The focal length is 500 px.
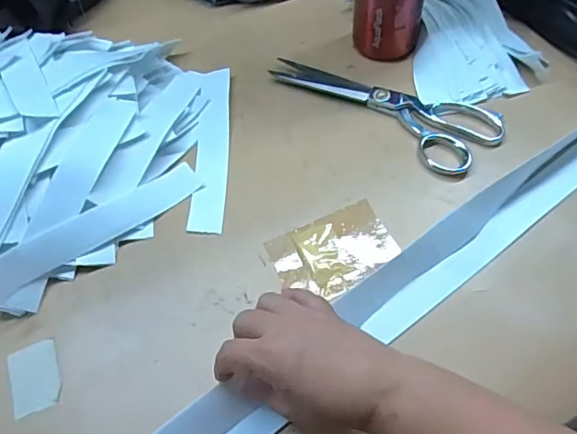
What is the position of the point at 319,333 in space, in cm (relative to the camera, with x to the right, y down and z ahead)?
(1.9, 7.2, 30.9)

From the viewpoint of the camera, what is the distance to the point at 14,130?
0.416m

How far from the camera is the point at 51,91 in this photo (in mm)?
442

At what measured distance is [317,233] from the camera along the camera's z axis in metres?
0.435

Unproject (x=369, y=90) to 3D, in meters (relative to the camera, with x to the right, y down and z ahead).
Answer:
(0.084, -0.130, 0.517)

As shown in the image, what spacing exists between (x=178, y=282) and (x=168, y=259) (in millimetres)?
24

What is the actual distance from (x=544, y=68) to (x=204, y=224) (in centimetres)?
38.8

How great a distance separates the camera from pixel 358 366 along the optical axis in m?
0.291

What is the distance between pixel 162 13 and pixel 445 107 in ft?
1.220

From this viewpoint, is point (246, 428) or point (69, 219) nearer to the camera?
point (246, 428)

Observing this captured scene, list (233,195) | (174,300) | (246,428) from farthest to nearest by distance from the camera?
(233,195)
(174,300)
(246,428)

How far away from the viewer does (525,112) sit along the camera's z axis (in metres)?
0.494

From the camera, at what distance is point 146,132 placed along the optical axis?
47.3cm

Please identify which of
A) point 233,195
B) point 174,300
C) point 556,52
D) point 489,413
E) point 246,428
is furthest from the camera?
point 556,52

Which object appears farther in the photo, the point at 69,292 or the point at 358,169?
the point at 358,169

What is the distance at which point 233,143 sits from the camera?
19.60 inches

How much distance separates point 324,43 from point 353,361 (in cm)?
40.4

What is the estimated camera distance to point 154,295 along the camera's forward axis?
0.414 m

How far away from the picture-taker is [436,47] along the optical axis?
1.747 ft

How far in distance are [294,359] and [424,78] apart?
1.164ft

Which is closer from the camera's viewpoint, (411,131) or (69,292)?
(69,292)

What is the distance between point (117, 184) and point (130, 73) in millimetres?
126

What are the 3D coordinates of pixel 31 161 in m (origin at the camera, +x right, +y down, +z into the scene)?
(-0.213, -0.046, 0.416)
